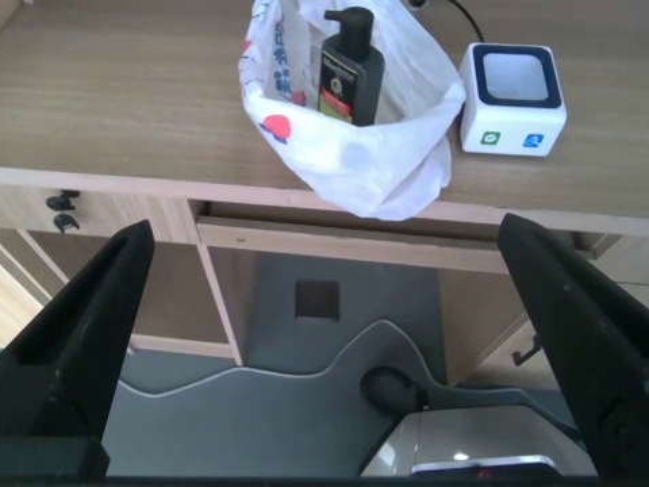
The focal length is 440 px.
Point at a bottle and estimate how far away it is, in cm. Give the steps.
Position in the image: (353, 60)
Edge pixels: (322, 63), (383, 68)
Span in the image = √((383 - 322)² + (68 - 63)²) = 61 px
Actual span ≈ 6.3 cm
Distance from the camera = focal length × actual span / span in the image = 440 × 6.3 / 61 = 45.4 cm
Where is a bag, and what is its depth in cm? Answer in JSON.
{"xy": [373, 168], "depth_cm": 39.3}
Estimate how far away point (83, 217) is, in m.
0.569
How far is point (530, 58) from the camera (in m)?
0.482
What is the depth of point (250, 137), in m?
0.507
